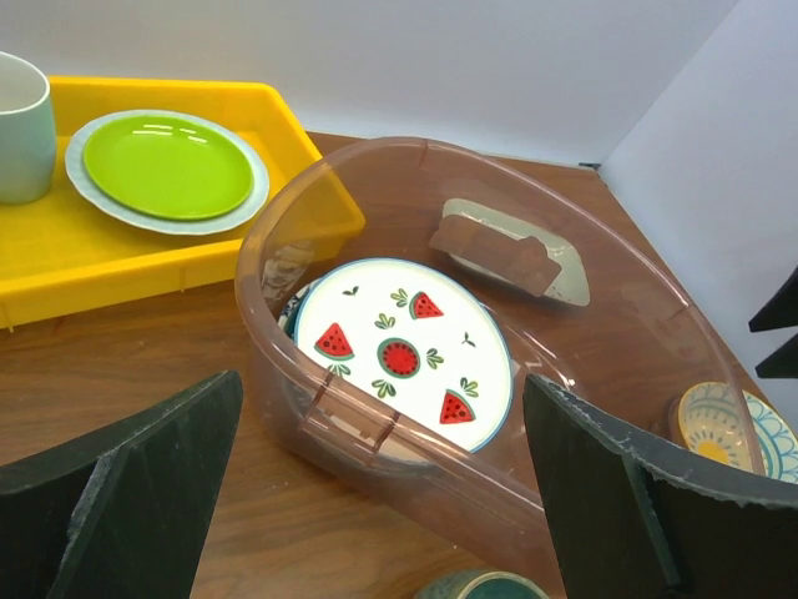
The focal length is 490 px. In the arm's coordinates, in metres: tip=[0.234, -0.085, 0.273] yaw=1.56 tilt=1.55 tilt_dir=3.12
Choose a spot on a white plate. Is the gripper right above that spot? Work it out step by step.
White plate: at (237, 217)
Spot straight below the gripper: (255, 568)
Gap right in the image ~ -0.078 m
Gap up in the image ~ 0.293 m
Image right, in the arm's axes = (cos(yaw), sin(yaw)) = (cos(1.56), sin(1.56)) = (0.011, 1.000)
Image up, in the arm's axes = (-sin(yaw), cos(yaw)) = (-1.000, 0.011)
Move = gap right * image right + gap up * image up = -0.078 * (0.011, 1.000) + 0.293 * (-1.000, 0.011) = (-0.294, -0.075) m
Goal = tip + move = (0.234, -0.085) + (-0.294, -0.075) = (-0.060, -0.160) m
Length of the move = sqrt((-0.294)**2 + (-0.075)**2) = 0.303 m
Lined up (within 0.02 m)? 0.303 >= 0.02, so no
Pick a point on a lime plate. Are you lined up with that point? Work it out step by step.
Lime plate: at (167, 167)
Spot straight below the gripper: (255, 568)
Gap right in the image ~ -0.155 m
Gap up in the image ~ 0.334 m
Image right, in the arm's axes = (cos(yaw), sin(yaw)) = (cos(1.56), sin(1.56)) = (0.011, 1.000)
Image up, in the arm's axes = (-sin(yaw), cos(yaw)) = (-1.000, 0.011)
Move = gap right * image right + gap up * image up = -0.155 * (0.011, 1.000) + 0.334 * (-1.000, 0.011) = (-0.336, -0.151) m
Goal = tip + move = (0.234, -0.085) + (-0.336, -0.151) = (-0.102, -0.236) m
Length of the move = sqrt((-0.336)**2 + (-0.151)**2) = 0.368 m
Lined up (within 0.02 m)? 0.368 >= 0.02, so no
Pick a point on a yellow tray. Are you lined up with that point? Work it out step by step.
Yellow tray: at (48, 237)
Spot straight below the gripper: (255, 568)
Gap right in the image ~ -0.225 m
Gap up in the image ~ 0.240 m
Image right, in the arm's axes = (cos(yaw), sin(yaw)) = (cos(1.56), sin(1.56)) = (0.011, 1.000)
Image up, in the arm's axes = (-sin(yaw), cos(yaw)) = (-1.000, 0.011)
Move = gap right * image right + gap up * image up = -0.225 * (0.011, 1.000) + 0.240 * (-1.000, 0.011) = (-0.242, -0.222) m
Goal = tip + move = (0.234, -0.085) + (-0.242, -0.222) = (-0.008, -0.307) m
Length of the move = sqrt((-0.242)**2 + (-0.222)**2) = 0.328 m
Lined up (within 0.02 m)? 0.328 >= 0.02, so no
